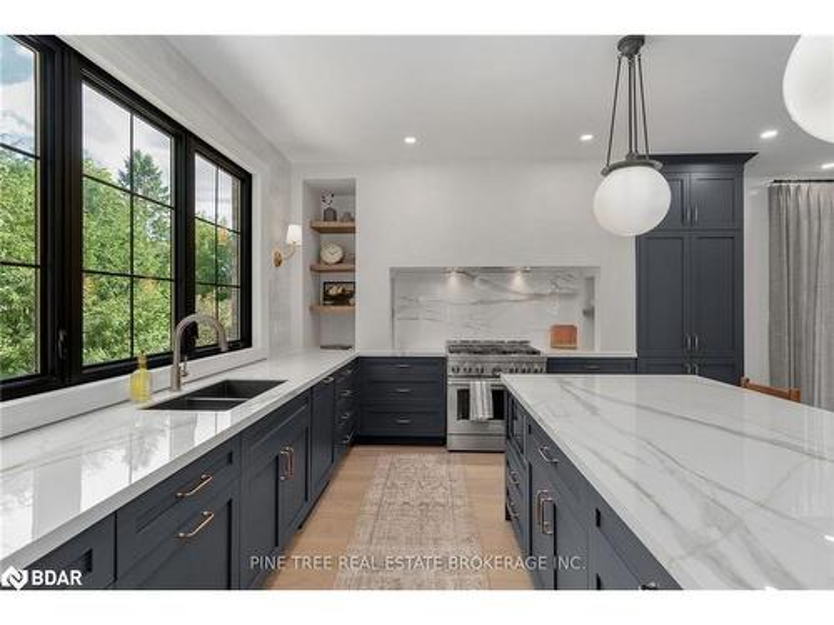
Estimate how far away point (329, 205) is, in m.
4.816
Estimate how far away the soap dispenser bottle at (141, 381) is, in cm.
198.2
